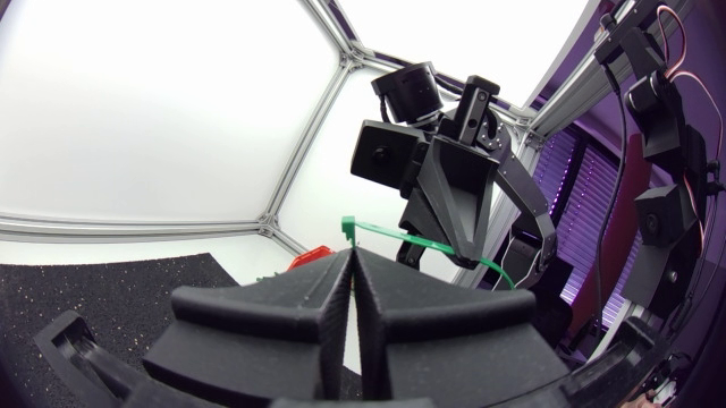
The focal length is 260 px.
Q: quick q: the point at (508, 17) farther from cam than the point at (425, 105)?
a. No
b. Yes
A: b. Yes
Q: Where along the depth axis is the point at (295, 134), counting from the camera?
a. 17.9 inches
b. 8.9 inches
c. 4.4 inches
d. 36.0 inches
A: d. 36.0 inches
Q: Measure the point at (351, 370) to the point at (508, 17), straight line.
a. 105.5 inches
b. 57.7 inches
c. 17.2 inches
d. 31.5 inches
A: d. 31.5 inches
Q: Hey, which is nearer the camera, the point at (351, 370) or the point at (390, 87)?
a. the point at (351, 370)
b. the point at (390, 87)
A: b. the point at (390, 87)
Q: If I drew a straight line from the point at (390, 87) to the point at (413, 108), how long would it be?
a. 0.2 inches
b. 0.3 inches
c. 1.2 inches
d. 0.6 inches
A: c. 1.2 inches
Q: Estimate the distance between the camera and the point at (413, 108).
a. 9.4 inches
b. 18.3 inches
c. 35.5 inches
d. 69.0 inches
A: a. 9.4 inches
